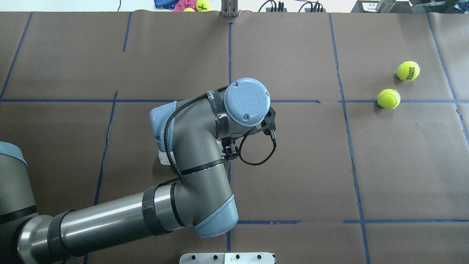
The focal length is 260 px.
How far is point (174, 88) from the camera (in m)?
0.917
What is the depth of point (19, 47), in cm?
97.2
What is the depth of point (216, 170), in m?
0.404
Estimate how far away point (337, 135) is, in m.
0.854
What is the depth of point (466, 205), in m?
0.784
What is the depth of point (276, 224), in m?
0.758
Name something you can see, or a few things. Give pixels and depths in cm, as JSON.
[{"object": "pink cloth", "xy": [181, 4], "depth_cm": 116.1}, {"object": "blue cloth", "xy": [169, 4], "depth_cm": 117.0}, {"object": "aluminium frame post", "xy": [229, 8], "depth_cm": 99.0}, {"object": "spare tennis ball", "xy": [201, 5], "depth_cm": 112.4}]
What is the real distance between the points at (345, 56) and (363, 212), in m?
0.565
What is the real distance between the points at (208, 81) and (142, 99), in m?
0.239
